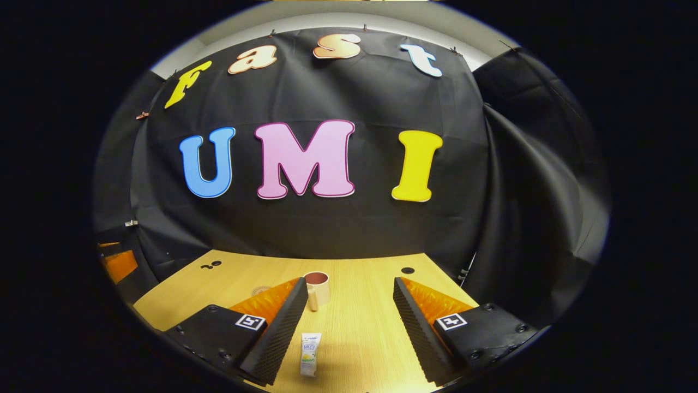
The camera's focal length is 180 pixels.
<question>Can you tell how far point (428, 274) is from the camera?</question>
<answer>531 millimetres</answer>
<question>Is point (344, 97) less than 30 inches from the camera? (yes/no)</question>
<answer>yes</answer>
